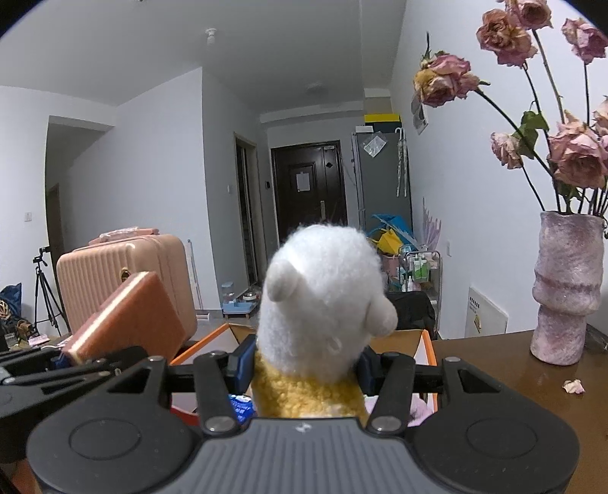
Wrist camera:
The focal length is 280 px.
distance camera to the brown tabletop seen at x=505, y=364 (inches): 14.0
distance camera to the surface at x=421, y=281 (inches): 69.5
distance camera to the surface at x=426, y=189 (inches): 79.3
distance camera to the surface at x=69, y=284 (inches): 17.6
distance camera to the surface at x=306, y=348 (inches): 3.7
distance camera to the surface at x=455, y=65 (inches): 7.2
